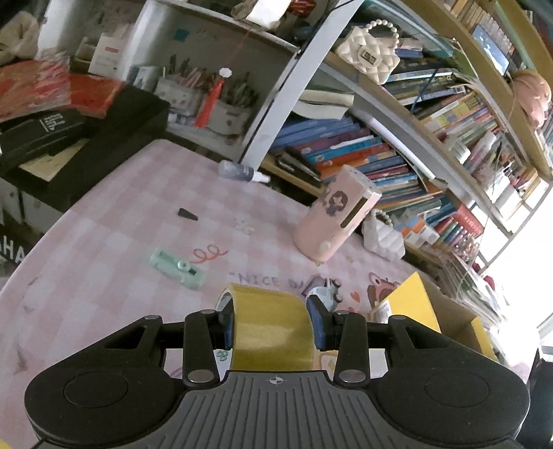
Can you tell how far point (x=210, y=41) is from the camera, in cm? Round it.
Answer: About 59 centimetres.
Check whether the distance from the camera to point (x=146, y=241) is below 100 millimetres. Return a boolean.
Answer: False
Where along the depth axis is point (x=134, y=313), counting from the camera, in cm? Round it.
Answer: About 22 centimetres.
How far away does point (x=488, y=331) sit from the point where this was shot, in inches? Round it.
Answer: About 22 inches.
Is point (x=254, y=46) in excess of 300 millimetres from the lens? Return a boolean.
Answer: True
